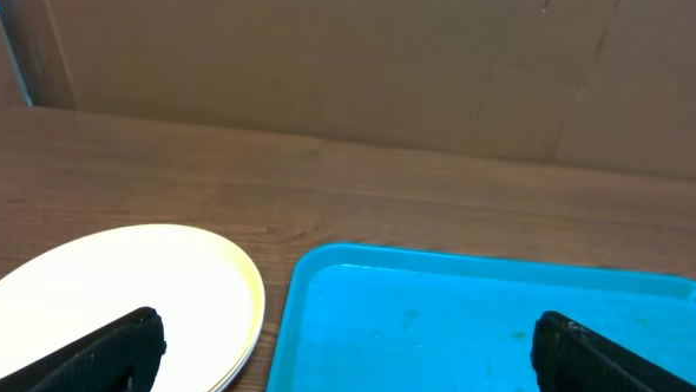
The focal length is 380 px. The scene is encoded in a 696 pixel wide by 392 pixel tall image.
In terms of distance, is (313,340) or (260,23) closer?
(313,340)

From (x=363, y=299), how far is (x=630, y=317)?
0.783ft

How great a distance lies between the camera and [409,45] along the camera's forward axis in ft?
1.768

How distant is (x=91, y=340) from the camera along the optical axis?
7.3cm

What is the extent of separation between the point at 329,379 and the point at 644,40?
60.2 cm

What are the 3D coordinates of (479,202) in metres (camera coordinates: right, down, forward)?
(0.168, 0.008, 0.490)

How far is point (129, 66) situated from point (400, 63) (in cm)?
41.4

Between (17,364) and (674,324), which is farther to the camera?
(674,324)

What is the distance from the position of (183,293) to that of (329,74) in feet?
1.255

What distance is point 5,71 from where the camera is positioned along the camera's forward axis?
59.2 centimetres

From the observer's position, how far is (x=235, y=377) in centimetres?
25.7

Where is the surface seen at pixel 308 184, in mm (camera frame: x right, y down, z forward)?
(-50, -14, 484)

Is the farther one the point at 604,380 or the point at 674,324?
the point at 674,324

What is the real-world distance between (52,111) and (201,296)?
49.7cm

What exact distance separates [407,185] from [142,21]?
447 mm

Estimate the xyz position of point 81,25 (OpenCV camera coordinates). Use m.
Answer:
(-0.391, -0.251, 0.555)

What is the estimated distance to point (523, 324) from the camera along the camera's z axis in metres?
0.319

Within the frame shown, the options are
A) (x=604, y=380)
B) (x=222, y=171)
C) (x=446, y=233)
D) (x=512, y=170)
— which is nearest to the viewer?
(x=604, y=380)

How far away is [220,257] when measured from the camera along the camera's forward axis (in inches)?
12.86

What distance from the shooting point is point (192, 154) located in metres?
0.524

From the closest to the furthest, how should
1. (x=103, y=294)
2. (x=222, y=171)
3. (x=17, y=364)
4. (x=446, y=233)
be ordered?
(x=17, y=364) → (x=103, y=294) → (x=446, y=233) → (x=222, y=171)

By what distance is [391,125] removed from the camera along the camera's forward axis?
607 mm

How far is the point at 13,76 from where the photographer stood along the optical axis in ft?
1.986
